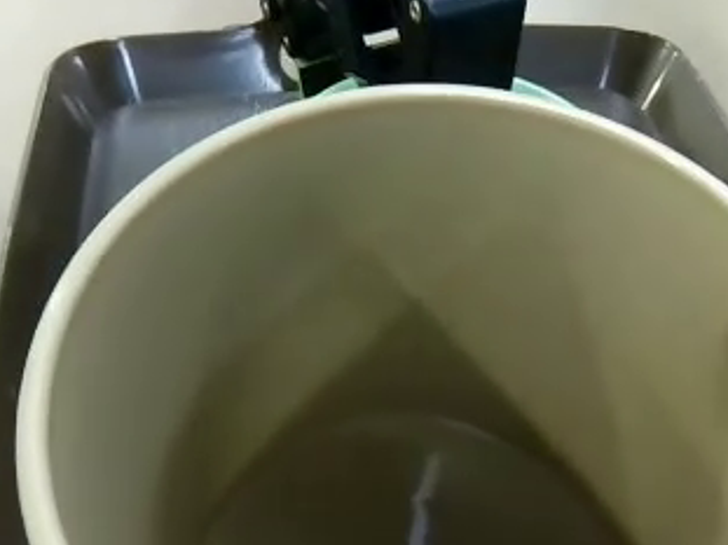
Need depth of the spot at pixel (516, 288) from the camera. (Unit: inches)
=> 5.7in.
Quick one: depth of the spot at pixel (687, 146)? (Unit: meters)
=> 0.356m.
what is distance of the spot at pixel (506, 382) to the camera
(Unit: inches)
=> 6.2in.
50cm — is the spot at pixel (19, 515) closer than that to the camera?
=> Yep.
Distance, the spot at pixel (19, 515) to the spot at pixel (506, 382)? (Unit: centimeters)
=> 15.0cm.
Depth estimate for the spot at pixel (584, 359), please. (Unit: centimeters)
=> 14.3cm.
